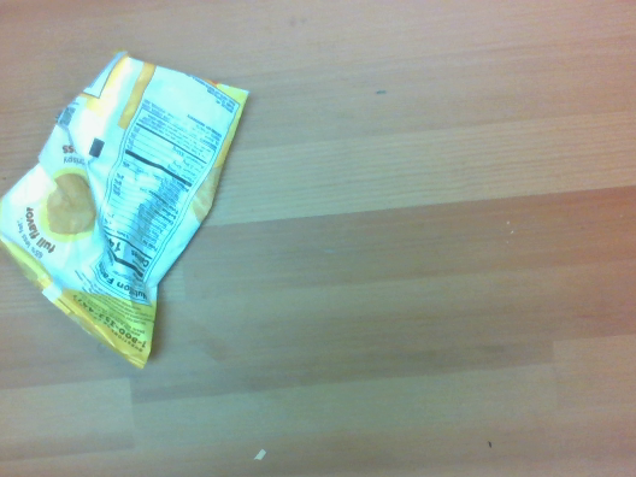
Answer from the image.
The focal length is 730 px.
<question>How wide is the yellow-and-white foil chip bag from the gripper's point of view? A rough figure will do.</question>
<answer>9 cm, roughly.</answer>
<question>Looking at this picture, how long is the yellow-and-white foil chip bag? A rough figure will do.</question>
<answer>14 cm, roughly.</answer>
